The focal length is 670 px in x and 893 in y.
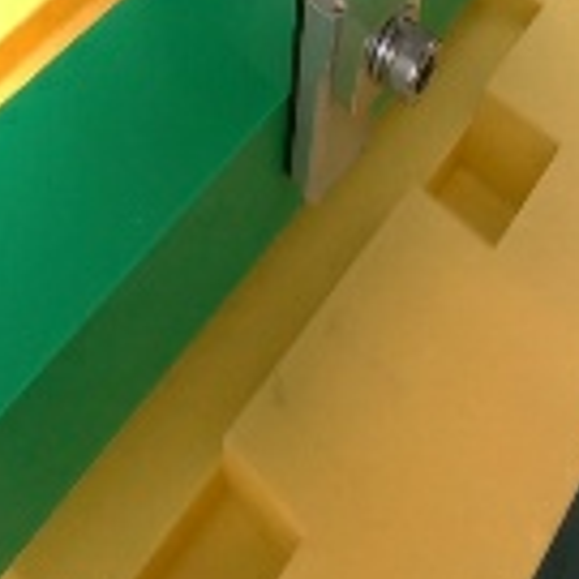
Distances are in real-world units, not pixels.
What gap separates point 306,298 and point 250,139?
5.9 cm

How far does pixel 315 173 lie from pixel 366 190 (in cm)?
5.9

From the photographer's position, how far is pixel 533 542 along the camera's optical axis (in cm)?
13.9

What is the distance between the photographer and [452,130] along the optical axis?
0.193 metres

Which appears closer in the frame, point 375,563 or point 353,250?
point 375,563

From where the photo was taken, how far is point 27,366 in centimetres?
9.6

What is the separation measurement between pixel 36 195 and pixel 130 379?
31mm

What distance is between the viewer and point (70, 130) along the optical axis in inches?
4.43

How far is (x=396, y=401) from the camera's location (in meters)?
0.149

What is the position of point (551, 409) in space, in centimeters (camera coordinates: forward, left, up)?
(15.0, -5.5, -1.9)

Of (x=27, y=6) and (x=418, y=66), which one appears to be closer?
(x=418, y=66)

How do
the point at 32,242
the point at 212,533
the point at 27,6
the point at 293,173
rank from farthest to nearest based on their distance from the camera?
the point at 27,6, the point at 212,533, the point at 293,173, the point at 32,242

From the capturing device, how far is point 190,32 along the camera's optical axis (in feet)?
0.409

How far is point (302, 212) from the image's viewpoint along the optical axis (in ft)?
0.589

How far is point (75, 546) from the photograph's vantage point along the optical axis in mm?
143

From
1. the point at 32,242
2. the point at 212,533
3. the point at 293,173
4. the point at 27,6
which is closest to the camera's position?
the point at 32,242

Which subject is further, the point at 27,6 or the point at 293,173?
the point at 27,6

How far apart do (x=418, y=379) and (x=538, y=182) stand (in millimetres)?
54

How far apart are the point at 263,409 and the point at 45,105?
6.7 centimetres

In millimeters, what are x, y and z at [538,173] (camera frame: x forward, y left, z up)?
(190, -67, 24)

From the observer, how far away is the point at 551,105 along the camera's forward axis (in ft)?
0.607

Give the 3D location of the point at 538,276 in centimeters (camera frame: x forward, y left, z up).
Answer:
(16.3, -5.7, 0.3)
